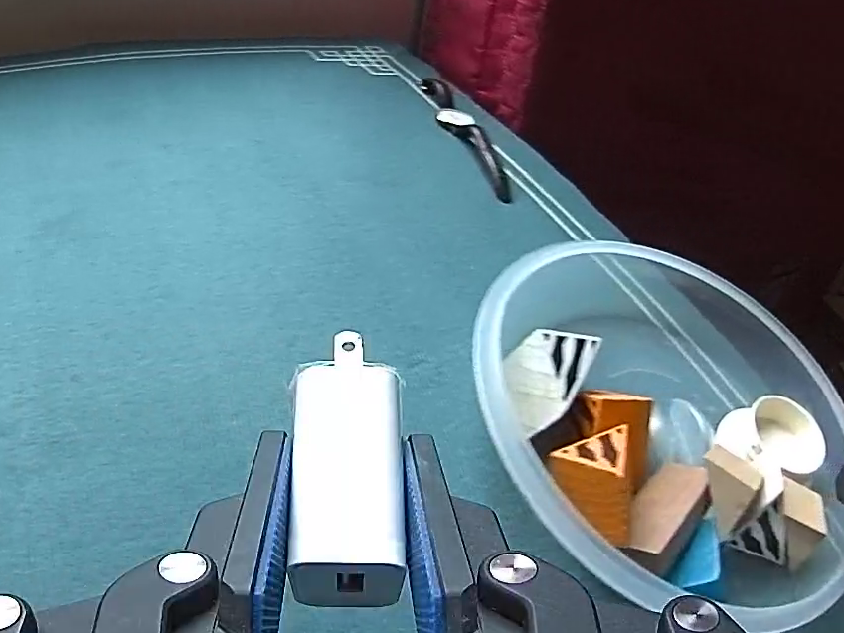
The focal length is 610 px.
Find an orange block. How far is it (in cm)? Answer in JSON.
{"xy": [591, 471], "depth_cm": 19.7}
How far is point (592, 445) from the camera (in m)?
0.219
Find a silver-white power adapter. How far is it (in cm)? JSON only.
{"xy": [349, 535], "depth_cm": 9.9}
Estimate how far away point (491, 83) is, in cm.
50.8
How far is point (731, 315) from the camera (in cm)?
31.6
